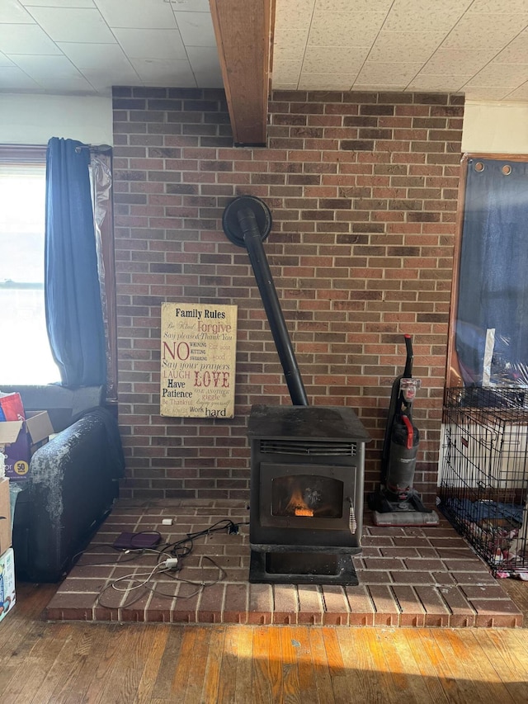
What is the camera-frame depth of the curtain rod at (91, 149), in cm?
288.5
